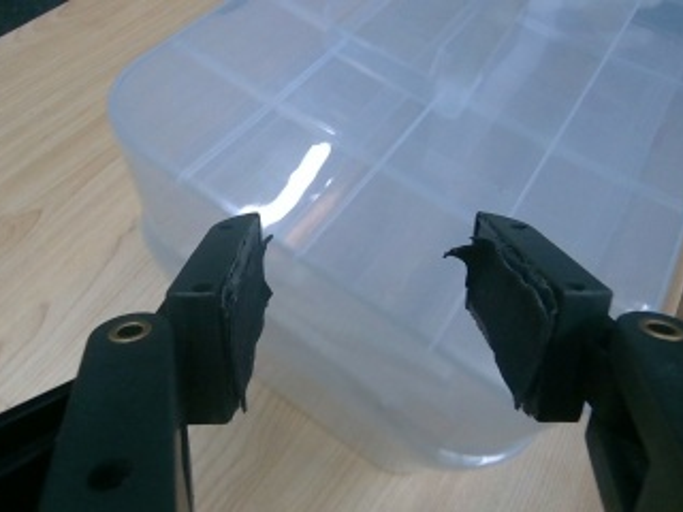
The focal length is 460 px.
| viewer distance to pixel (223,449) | 26.4 centimetres |
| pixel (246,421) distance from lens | 27.2 centimetres |
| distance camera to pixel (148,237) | 32.6 centimetres |
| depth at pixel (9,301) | 29.5 centimetres |
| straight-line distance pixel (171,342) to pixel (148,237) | 28.0 centimetres |
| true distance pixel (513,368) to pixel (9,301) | 32.2 centimetres |
